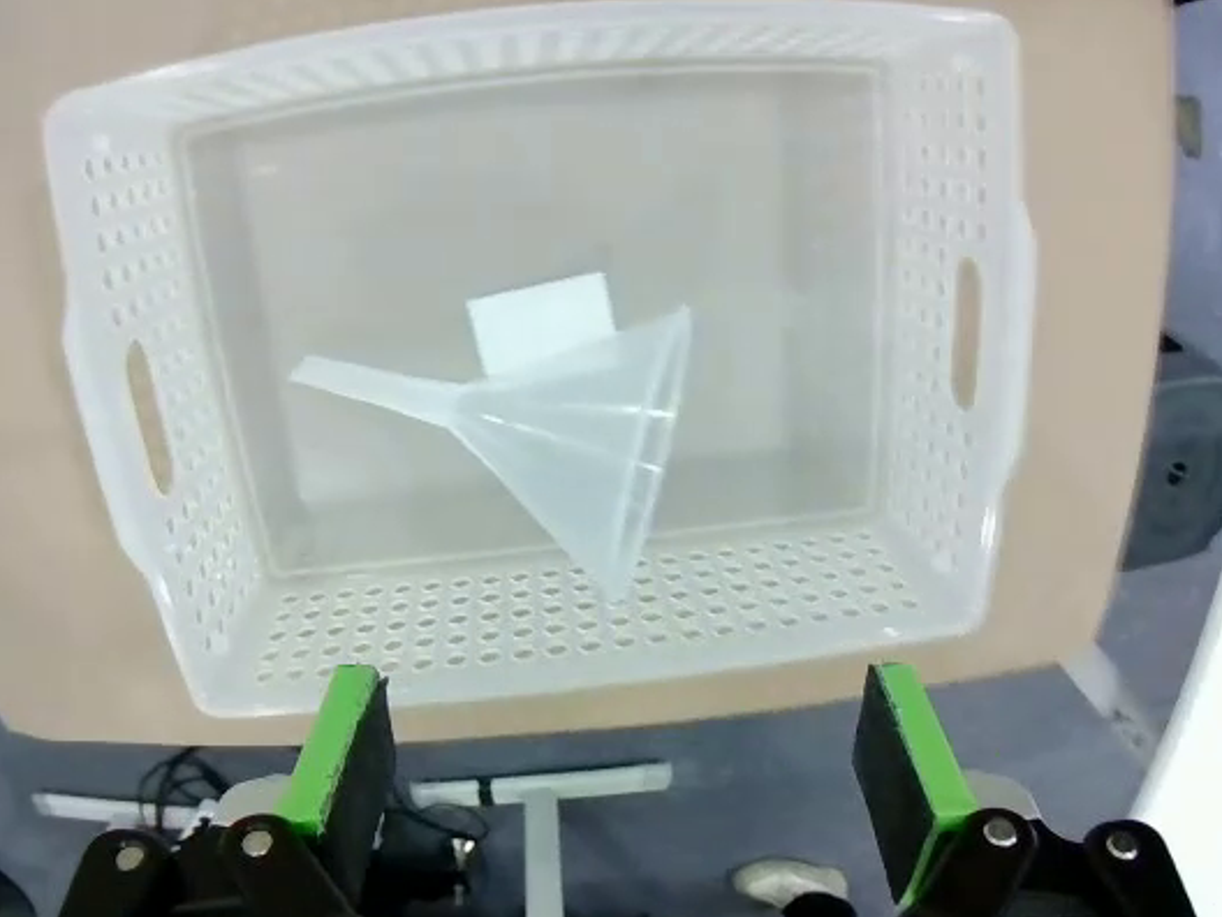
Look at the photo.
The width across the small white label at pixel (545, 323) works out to 3 centimeters.
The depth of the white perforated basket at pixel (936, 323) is 28 centimeters.
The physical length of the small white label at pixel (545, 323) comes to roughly 5 centimeters.
